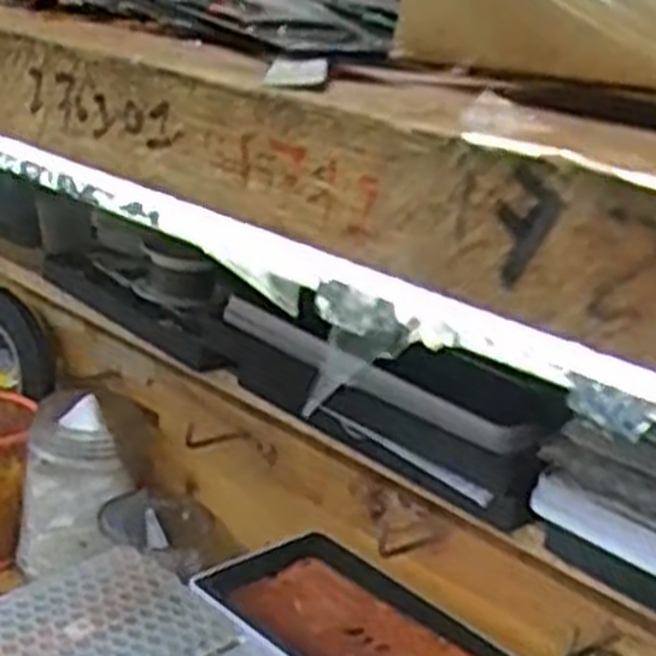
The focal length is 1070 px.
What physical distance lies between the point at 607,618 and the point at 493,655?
6.8 cm

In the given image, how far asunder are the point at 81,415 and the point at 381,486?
0.743 ft

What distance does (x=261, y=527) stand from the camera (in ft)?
2.198

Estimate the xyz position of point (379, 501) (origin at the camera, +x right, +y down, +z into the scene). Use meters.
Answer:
(0.028, 0.096, 0.594)

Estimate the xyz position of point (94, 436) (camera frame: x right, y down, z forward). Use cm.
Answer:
(-14.6, 6.8, 66.8)

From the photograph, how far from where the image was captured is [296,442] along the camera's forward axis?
0.628m

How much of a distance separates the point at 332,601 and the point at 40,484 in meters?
0.221

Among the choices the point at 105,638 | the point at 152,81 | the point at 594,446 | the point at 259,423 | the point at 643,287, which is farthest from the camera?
the point at 259,423

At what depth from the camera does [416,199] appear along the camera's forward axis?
11.6 cm

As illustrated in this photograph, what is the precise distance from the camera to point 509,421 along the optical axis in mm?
442

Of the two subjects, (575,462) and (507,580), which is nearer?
(575,462)

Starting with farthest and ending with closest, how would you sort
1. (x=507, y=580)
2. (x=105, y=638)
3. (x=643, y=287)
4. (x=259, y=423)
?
(x=259, y=423) → (x=507, y=580) → (x=105, y=638) → (x=643, y=287)

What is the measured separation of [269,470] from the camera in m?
0.648

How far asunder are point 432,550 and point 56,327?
1.141 ft

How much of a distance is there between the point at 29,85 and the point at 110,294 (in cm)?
48.4

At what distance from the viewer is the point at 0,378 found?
79.2 centimetres

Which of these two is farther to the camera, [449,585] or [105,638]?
[449,585]

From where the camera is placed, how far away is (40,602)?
48.3 cm

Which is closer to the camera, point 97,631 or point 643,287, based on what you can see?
point 643,287

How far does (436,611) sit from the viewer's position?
0.556 m

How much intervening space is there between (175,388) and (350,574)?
0.591 feet

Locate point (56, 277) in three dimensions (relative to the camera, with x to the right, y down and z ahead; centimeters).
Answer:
(-17.2, -3.2, 66.9)

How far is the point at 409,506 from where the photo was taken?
0.572 meters
